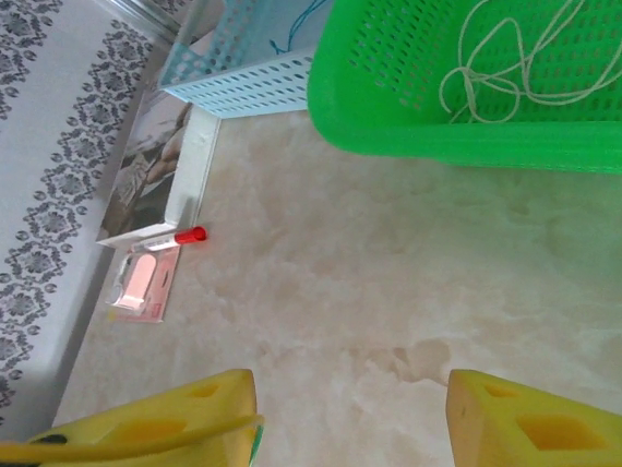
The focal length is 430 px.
The straight-line distance between the gripper tips and the green basket seen at (386, 50) is 249 mm.
Right now, the pale blue basket seen at (238, 78) is 359 mm from the gripper tips.
